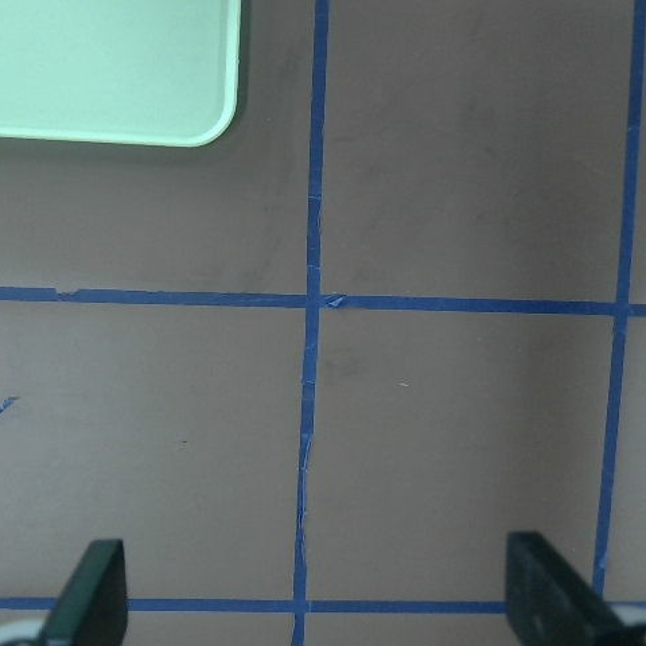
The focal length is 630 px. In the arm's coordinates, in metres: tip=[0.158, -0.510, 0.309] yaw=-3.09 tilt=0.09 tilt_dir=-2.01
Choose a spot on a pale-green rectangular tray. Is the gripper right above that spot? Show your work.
Pale-green rectangular tray: pixel (81, 70)
Going straight down, the gripper lands at: (267, 393)
Gap right in the image ≈ -0.128 m
Gap up in the image ≈ 0.234 m
Image right, in the arm's axes = (cos(yaw), sin(yaw)) = (cos(-3.09), sin(-3.09)) = (-0.999, -0.052)
Image up, in the arm's axes = (-sin(yaw), cos(yaw)) = (0.052, -0.999)
Move = gap right · image right + gap up · image up = -0.128 · (-0.999, -0.052) + 0.234 · (0.052, -0.999) = (0.140, -0.227) m
New position = tip + move = (0.158, -0.510) + (0.140, -0.227) = (0.298, -0.737) m
Distance to move = √(0.140² + (-0.227)²) = 0.267 m
Lined up (within 0.02 m)? 0.267 ≥ 0.02, so no
